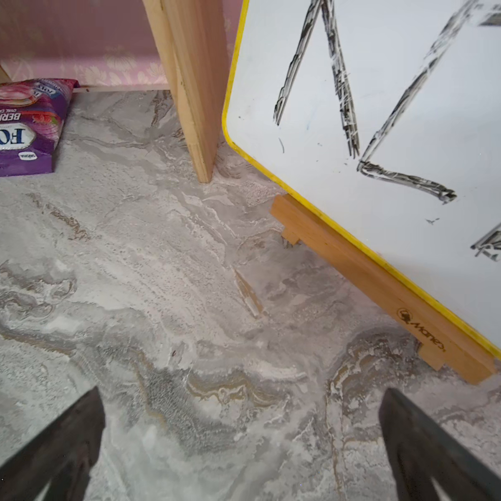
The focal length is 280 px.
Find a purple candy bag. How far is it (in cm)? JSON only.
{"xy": [10, 141], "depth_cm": 37.0}
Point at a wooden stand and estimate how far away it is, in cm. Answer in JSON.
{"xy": [447, 347], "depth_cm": 19.1}
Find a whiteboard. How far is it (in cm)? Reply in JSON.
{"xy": [486, 193], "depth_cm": 16.7}
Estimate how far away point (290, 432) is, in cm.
22.4
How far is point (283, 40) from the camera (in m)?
0.224
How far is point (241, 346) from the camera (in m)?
0.257
